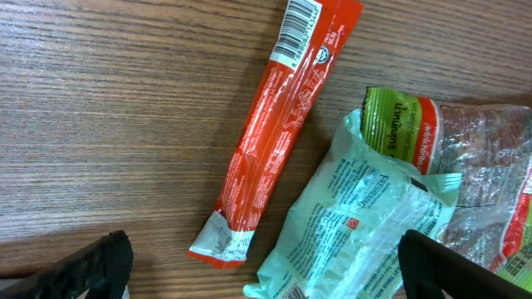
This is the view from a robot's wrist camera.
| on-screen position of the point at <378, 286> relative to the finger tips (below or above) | below |
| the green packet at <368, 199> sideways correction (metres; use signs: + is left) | -0.048 |
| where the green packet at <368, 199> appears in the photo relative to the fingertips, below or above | above |
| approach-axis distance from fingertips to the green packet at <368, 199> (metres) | 0.031 |
